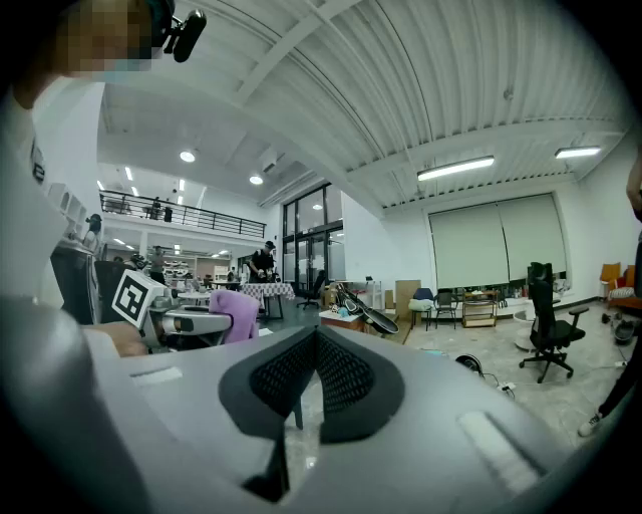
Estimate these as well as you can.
Is the point at (443, 306) farther from the camera than the point at (440, 149)?
Answer:
yes
Of the point at (376, 185) and the point at (295, 226), which one is farther from the camera? Tell me briefly.
Answer:
The point at (295, 226), by depth.
Please verify whether the lens is less than 7 m from the point at (216, 157).
Answer:
yes
Tell me the distance from the viewpoint to the point at (374, 174). Tell me briefly.
Answer:
Roughly 2.11 m from the viewpoint.
Estimate depth: the point at (377, 280). Tell me briefly.
Answer:
Somewhere near 3.56 m.
